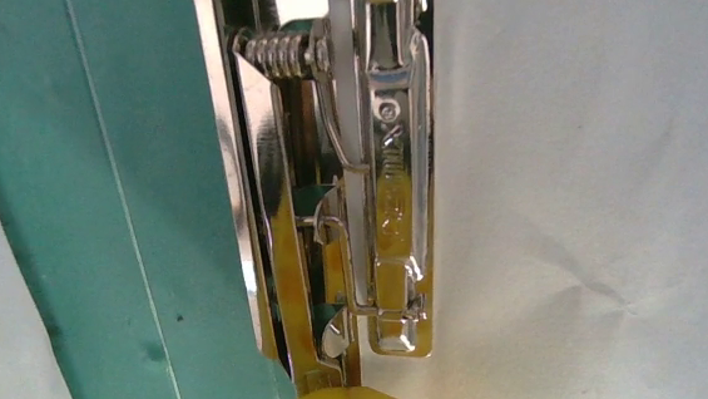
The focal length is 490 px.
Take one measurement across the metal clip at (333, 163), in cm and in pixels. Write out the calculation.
Physical size: about 2.9 cm
Opposite edges: (224, 163), (431, 163)
Size in the image = 431 - 224 = 207 px
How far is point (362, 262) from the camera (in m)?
0.077
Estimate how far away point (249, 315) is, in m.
0.087
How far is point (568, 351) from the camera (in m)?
0.085
